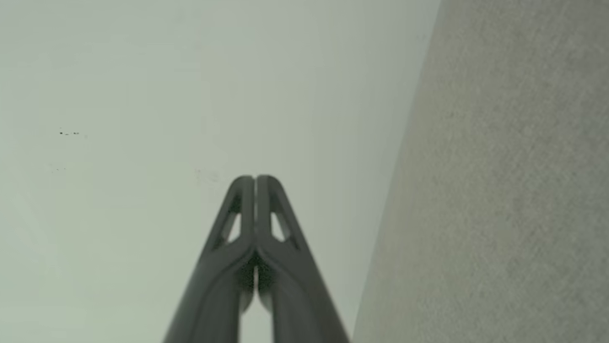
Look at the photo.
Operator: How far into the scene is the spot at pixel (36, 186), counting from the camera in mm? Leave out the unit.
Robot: 616
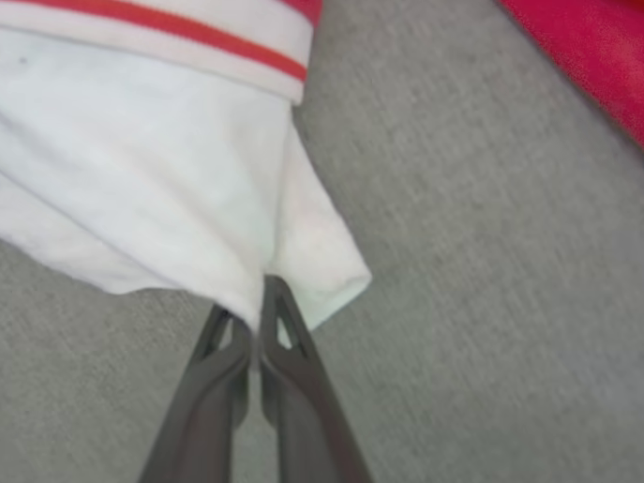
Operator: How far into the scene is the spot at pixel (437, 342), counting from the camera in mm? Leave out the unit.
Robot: 132
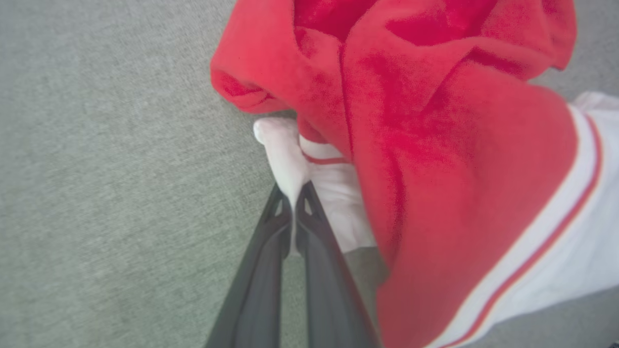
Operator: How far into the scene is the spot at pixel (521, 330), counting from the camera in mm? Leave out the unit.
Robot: 127
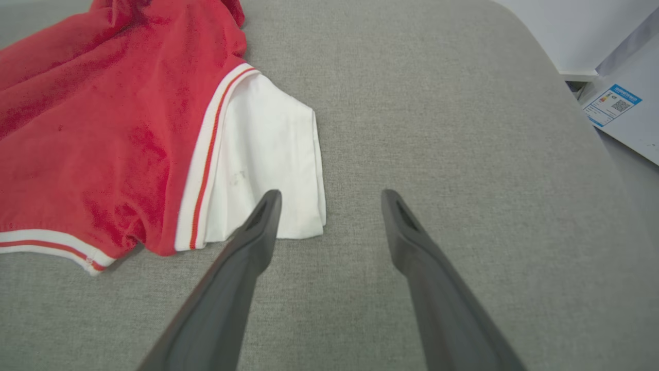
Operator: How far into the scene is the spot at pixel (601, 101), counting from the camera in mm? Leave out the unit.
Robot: 701
